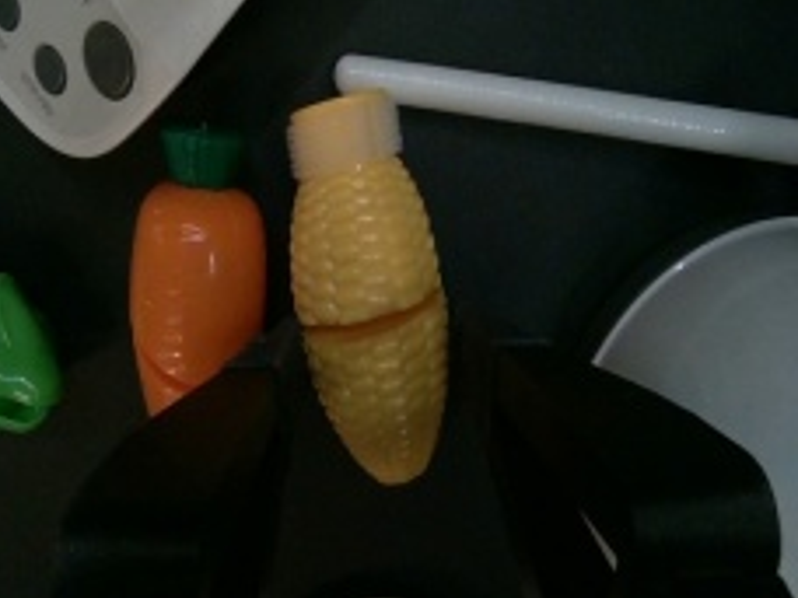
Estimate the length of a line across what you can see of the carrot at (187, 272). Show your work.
Physical size: about 3.3 cm
Edge pixels: (131, 272), (264, 272)
Apparent size = 264 - 131 = 133 px
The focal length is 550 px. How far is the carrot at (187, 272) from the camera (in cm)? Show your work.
Depth = focal length * physical size / apparent size = 550 * 3.3 / 133 = 13.6 cm
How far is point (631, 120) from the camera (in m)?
0.144
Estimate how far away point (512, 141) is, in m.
0.158
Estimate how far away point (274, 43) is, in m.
0.155
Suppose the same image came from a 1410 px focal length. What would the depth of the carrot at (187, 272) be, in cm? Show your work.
Depth = focal length * physical size / apparent size = 1410 * 3.3 / 133 = 35.0 cm
